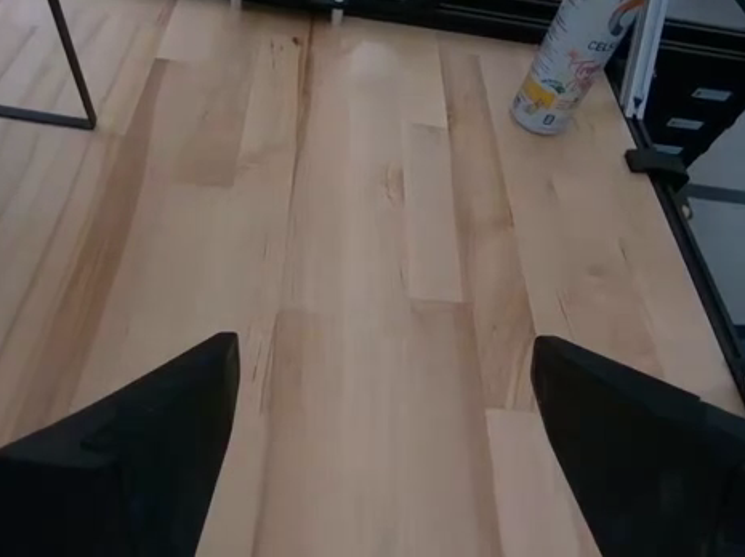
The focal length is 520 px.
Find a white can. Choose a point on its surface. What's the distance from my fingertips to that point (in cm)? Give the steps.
Where the fingertips would meet: pixel (400, 364), depth ≈ 11.0 cm
White can: pixel (600, 7), depth ≈ 39.4 cm
Ahead = object depth − fingertip depth = 39.4 − 11.0 = 28.4 cm
Right of the fingertips ≈ 17.9 cm
Down from the fingertips ≈ -22.4 cm
Distance = √(ahead² + right² + down²) = √(28.4² + 17.9² + (-22.4)²) = 40.4 cm
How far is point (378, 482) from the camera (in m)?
0.30
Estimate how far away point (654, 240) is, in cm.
44.4
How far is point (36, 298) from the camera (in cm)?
32.9
